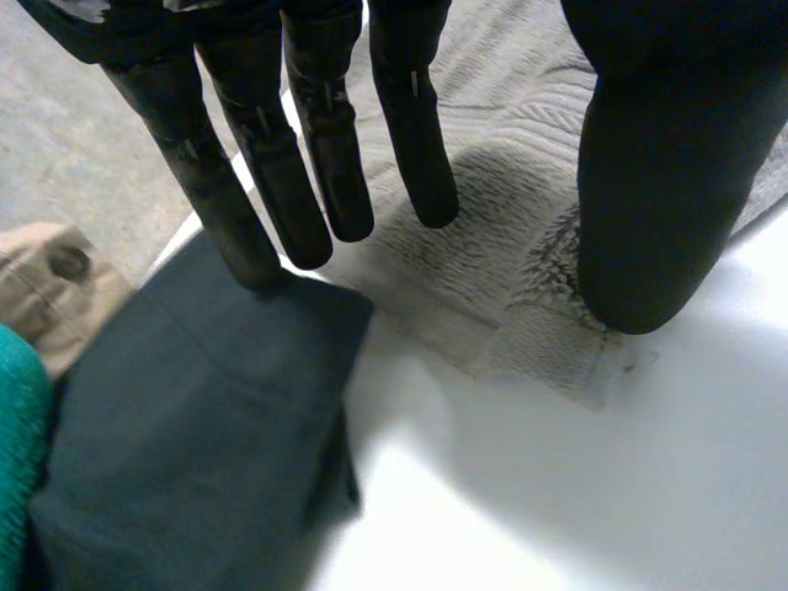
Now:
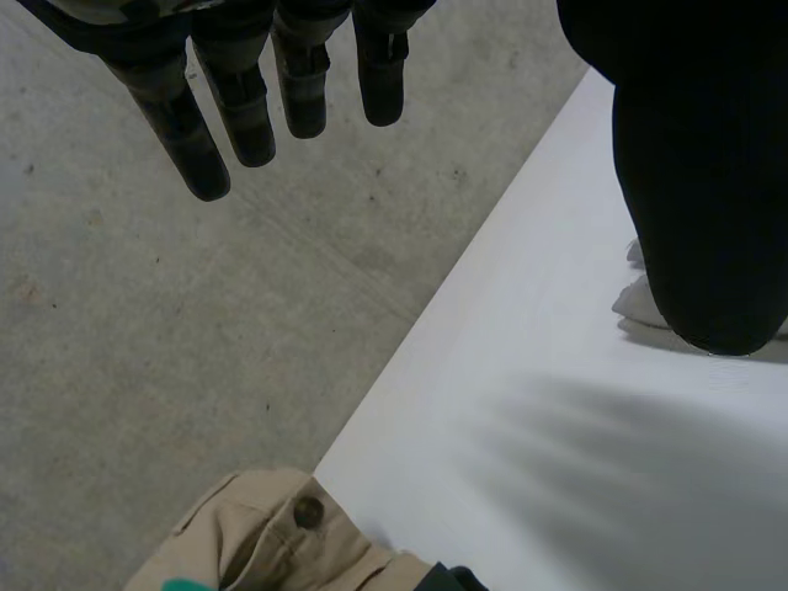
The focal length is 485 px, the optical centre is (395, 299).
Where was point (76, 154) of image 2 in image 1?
out of view
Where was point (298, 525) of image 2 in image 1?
[55, 273]
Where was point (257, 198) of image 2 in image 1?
out of view
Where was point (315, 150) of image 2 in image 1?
out of view
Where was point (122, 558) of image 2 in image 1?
out of view
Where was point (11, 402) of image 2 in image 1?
out of view
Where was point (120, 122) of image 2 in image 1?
out of view
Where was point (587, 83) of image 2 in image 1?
out of view
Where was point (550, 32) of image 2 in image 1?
out of view
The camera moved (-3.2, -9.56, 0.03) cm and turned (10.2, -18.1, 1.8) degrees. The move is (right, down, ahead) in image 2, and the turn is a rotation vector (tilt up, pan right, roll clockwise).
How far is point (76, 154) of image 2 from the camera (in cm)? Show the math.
Same point in image 1: out of view, so can't triangulate
Depth ~ 57.2 cm
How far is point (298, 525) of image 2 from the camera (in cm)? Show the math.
Same point in image 1: (55, 273)
Lens distortion: small
With the camera's turn undone = (55, 273) rotated by (-10.2, 18.1, -1.8) degrees = (247, 365)
Disparity in y = 365 - 525 = -160 px
Pixels from centre = 365 - 299 = 66 px
Depth = (focal length * move down - pixels from centre * move ahead) / disparity = (485 * (-9.56) - 66 * 0.03) / (-160) = (-4636.6 - 1.98) / (-160) = -4638.58 / (-160) = 29.0 cm
